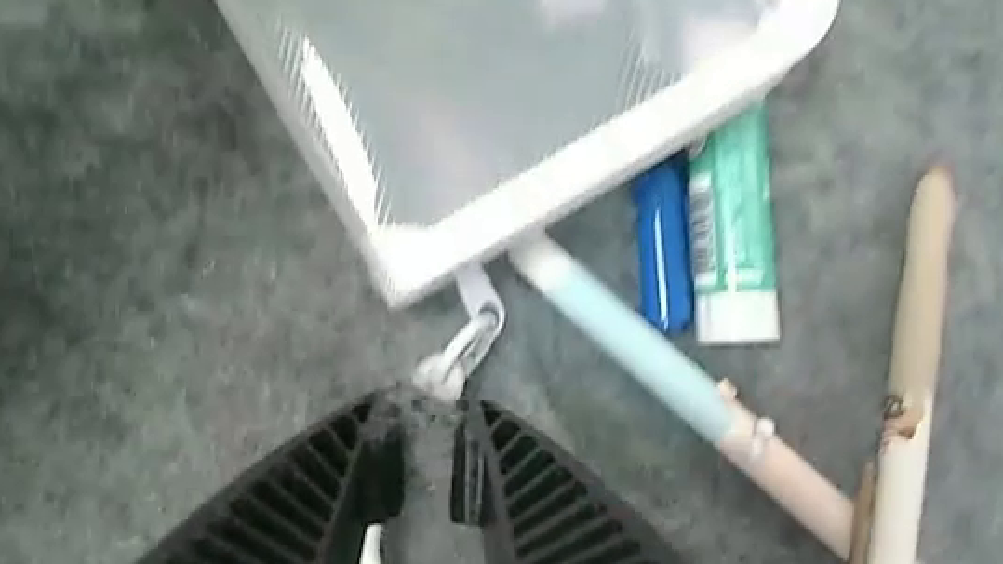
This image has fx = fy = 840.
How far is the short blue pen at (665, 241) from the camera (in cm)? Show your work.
True span ≈ 1.2 cm
Endpoints: (637, 243), (687, 241)
Apparent span = √((687 - 637)² + (243 - 241)²) = 50 px
Depth = focal length × true span / apparent span = 840 × 1.2 / 50 = 20.2 cm
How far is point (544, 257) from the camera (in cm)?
20.5
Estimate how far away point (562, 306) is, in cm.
20.7
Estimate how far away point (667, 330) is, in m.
0.208
